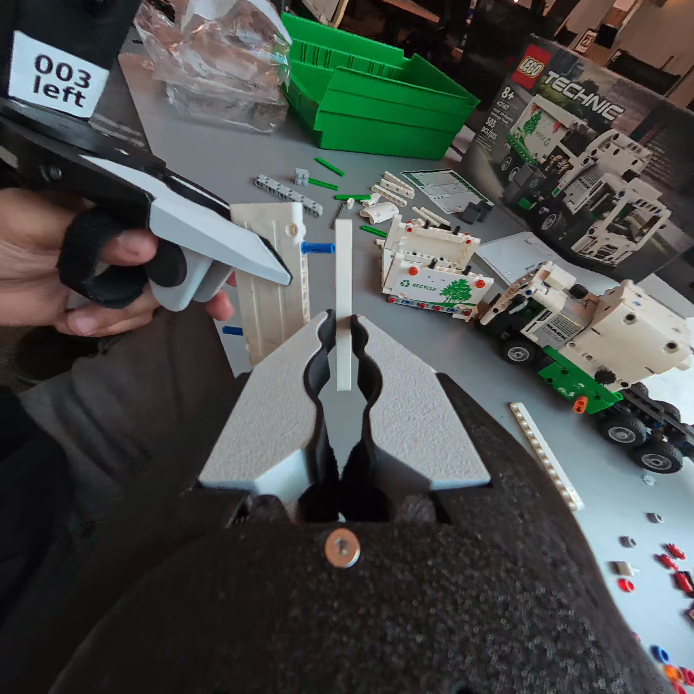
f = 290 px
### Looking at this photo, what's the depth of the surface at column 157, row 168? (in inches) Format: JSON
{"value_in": 6.8}

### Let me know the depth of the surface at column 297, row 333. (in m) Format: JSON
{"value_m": 0.115}

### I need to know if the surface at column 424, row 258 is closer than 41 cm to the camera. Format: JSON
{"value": true}

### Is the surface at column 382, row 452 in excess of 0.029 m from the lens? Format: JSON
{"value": true}

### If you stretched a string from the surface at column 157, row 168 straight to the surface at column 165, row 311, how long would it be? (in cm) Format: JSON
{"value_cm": 20.9}

